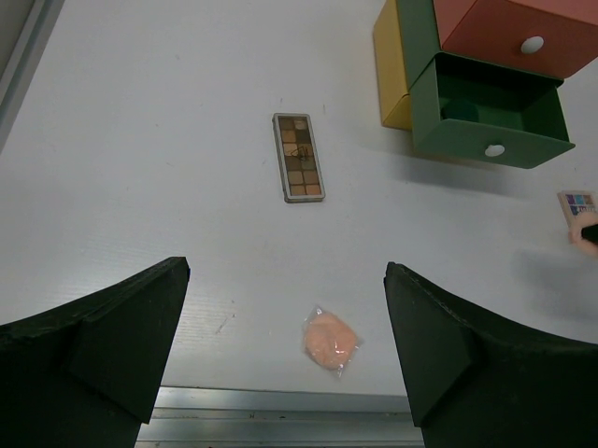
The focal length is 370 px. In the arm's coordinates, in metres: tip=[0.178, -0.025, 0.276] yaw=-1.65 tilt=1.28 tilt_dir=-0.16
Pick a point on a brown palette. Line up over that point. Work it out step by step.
Brown palette: at (299, 157)
Going straight down, the gripper lands at: (226, 335)
Gap right in the image ~ 0.075 m
Gap up in the image ~ 0.230 m
Image right, in the arm's axes = (cos(yaw), sin(yaw)) = (cos(-1.65), sin(-1.65)) = (-0.079, -0.997)
Image up, in the arm's axes = (-sin(yaw), cos(yaw)) = (0.997, -0.079)
Move = gap right * image right + gap up * image up = 0.075 * (-0.079, -0.997) + 0.230 * (0.997, -0.079) = (0.223, -0.093) m
New position = tip + move = (0.178, -0.025) + (0.223, -0.093) = (0.401, -0.118) m
Distance to move = sqrt(0.223**2 + (-0.093)**2) = 0.242 m
Lined up to begin with (within 0.02 m)? 0.242 >= 0.02, so no
